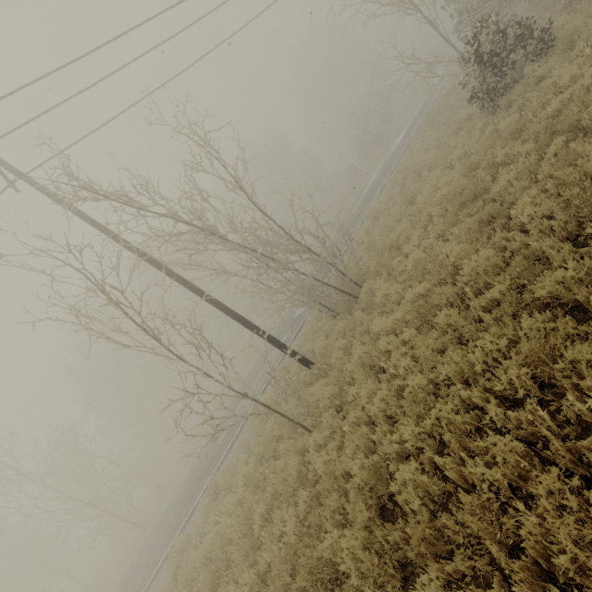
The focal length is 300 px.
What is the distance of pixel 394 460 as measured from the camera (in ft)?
16.7

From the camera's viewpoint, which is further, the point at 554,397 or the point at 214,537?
the point at 214,537

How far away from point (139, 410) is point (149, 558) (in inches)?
853

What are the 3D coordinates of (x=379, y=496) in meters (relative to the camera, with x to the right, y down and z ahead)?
(1.38, 3.30, 4.88)

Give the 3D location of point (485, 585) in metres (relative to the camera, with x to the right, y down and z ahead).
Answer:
(2.07, 3.17, 3.24)

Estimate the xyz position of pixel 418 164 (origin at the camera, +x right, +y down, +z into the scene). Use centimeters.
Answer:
(603, -649, 1457)

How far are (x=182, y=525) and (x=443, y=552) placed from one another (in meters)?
13.7

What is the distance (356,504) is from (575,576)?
8.96ft

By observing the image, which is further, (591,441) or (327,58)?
(327,58)

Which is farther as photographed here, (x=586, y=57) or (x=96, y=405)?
(x=96, y=405)

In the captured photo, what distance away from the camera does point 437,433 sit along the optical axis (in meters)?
4.66

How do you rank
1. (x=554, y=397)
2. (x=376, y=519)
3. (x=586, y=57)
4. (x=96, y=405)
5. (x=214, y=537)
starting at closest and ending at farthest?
(x=554, y=397) < (x=376, y=519) < (x=586, y=57) < (x=214, y=537) < (x=96, y=405)

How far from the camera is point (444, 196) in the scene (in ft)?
31.5

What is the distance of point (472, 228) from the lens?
6.93 m

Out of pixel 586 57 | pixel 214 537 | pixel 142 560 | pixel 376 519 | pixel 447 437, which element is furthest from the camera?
pixel 142 560

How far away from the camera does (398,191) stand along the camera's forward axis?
52.6 feet

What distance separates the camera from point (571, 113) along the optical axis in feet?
20.9

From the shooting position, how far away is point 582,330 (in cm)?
367

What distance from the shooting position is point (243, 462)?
11.8m

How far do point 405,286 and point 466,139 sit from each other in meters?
6.77

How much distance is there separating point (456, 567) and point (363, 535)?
1.27m

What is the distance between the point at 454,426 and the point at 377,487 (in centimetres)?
160

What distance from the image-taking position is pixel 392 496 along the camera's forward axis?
4973 mm
